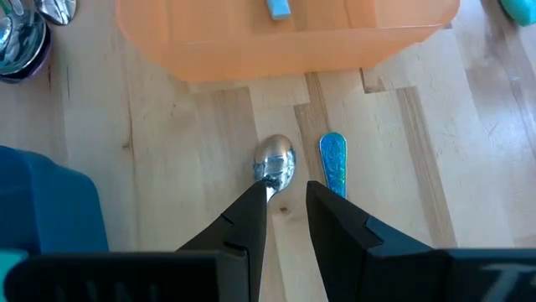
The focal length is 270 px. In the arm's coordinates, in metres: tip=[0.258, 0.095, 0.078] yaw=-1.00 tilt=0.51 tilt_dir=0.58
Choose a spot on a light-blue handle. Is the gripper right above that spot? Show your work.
Light-blue handle: at (332, 164)
Going straight down, the gripper lands at: (282, 194)
Error right in the image ≈ 0.037 m
Error up in the image ≈ 0.022 m
Image right, in the arm's axes = (cos(yaw), sin(yaw)) = (cos(-1.00), sin(-1.00)) = (0.540, -0.841)
Image up, in the arm's axes = (-sin(yaw), cos(yaw)) = (0.841, 0.540)
Move = error right · image right + error up · image up = 0.037 · (0.540, -0.841) + 0.022 · (0.841, 0.540) = (0.038, -0.019) m
Goal = tip + move = (0.258, 0.095) + (0.038, -0.019) = (0.296, 0.076) m
Length of the move = √(0.038² + (-0.019)²) = 0.042 m
Lined up (within 0.02 m)? 0.042 ≥ 0.02, so no
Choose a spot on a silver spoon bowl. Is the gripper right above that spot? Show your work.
Silver spoon bowl: at (275, 161)
Going straight down, the gripper lands at: (282, 194)
Error right in the image ≈ -0.005 m
Error up in the image ≈ 0.023 m
Image right, in the arm's axes = (cos(yaw), sin(yaw)) = (cos(-1.00), sin(-1.00)) = (0.540, -0.841)
Image up, in the arm's axes = (-sin(yaw), cos(yaw)) = (0.841, 0.540)
Move = error right · image right + error up · image up = -0.005 · (0.540, -0.841) + 0.023 · (0.841, 0.540) = (0.017, 0.017) m
Goal = tip + move = (0.258, 0.095) + (0.017, 0.017) = (0.275, 0.112) m
Length of the move = √(0.017² + 0.017²) = 0.024 m
Lined up (within 0.02 m)? 0.024 ≥ 0.02, so no
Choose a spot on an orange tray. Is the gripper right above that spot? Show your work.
Orange tray: at (209, 50)
Going straight down, the gripper lands at: (282, 194)
Error right in the image ≈ -0.041 m
Error up in the image ≈ 0.076 m
Image right, in the arm's axes = (cos(yaw), sin(yaw)) = (cos(-1.00), sin(-1.00)) = (0.540, -0.841)
Image up, in the arm's axes = (-sin(yaw), cos(yaw)) = (0.841, 0.540)
Move = error right · image right + error up · image up = -0.041 · (0.540, -0.841) + 0.076 · (0.841, 0.540) = (0.042, 0.076) m
Goal = tip + move = (0.258, 0.095) + (0.042, 0.076) = (0.300, 0.171) m
Length of the move = √(0.042² + 0.076²) = 0.087 m
Lined up (within 0.02 m)? 0.087 ≥ 0.02, so no
